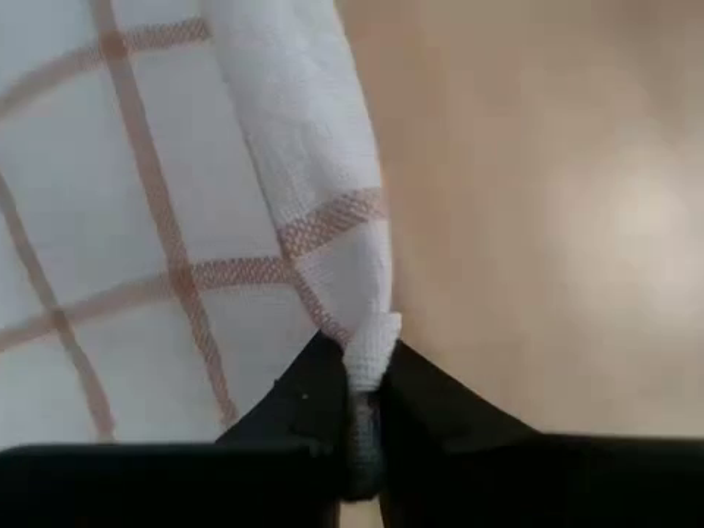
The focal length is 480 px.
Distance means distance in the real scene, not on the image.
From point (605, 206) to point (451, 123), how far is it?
0.08 metres

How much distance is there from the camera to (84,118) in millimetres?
153

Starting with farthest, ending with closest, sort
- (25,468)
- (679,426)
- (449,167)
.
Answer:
(679,426)
(449,167)
(25,468)

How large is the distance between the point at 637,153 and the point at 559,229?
0.05 m

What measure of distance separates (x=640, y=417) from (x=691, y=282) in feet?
0.21

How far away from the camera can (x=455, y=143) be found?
18.7 cm

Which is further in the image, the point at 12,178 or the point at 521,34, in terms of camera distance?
the point at 521,34

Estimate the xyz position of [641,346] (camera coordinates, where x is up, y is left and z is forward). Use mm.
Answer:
(-36, -125, 217)

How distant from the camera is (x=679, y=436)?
0.23 metres

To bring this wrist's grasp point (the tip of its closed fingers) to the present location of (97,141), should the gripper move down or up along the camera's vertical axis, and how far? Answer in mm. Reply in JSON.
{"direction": "up", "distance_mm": 61}

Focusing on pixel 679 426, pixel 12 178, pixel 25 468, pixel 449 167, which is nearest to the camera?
pixel 25 468

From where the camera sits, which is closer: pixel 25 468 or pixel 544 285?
pixel 25 468

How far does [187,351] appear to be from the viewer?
170 millimetres

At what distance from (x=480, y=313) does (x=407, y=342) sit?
32mm

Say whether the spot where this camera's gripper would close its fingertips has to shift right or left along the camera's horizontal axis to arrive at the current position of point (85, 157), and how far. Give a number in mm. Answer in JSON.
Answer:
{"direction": "left", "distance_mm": 92}

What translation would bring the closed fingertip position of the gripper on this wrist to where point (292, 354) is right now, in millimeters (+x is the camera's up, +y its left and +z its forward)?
(-13, 22, 61)

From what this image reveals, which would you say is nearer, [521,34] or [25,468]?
[25,468]

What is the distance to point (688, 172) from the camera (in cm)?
22.1

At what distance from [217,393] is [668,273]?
198mm

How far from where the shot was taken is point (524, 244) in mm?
197

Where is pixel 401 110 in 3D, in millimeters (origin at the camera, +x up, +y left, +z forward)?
(57, -18, 180)

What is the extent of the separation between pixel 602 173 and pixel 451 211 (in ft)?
0.23

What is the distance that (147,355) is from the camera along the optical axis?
6.58 inches

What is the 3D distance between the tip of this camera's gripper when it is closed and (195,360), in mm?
85

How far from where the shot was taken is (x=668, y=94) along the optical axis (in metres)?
0.22

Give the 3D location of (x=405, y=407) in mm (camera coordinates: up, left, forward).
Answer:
(-21, -8, 70)

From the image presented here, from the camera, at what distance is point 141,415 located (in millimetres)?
166
